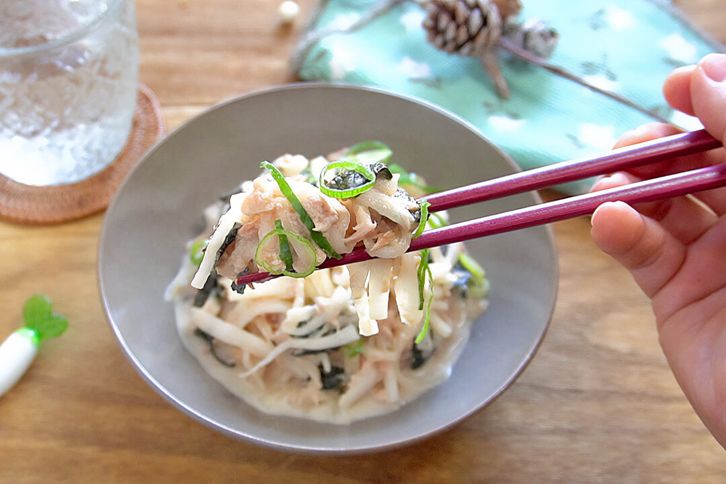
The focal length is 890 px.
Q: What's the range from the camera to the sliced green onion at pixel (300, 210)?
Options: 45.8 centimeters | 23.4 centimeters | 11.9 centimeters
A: 23.4 centimeters
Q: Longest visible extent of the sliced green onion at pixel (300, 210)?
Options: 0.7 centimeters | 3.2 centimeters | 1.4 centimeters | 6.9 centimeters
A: 3.2 centimeters
